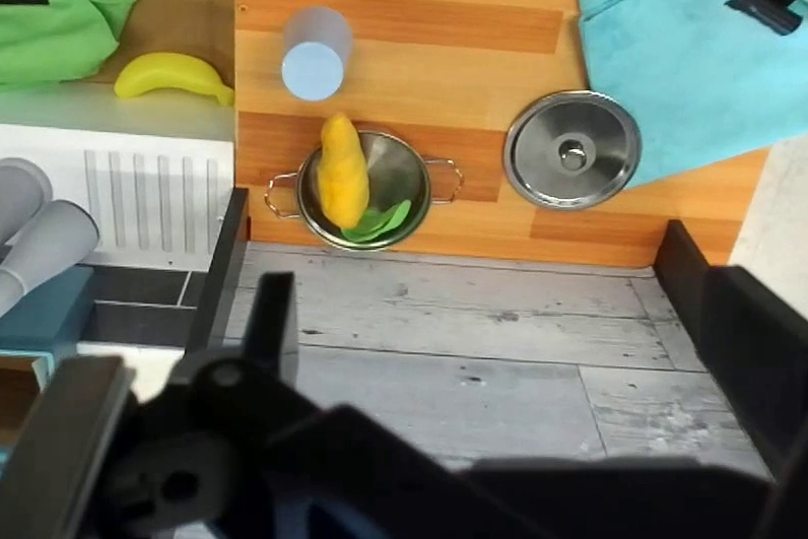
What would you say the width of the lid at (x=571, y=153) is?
around 9.6 centimeters
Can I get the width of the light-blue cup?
around 3.9 centimeters
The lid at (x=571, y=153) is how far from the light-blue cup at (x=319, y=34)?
around 20.9 centimeters
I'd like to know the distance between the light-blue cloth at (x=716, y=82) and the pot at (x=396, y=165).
around 22.7 centimeters
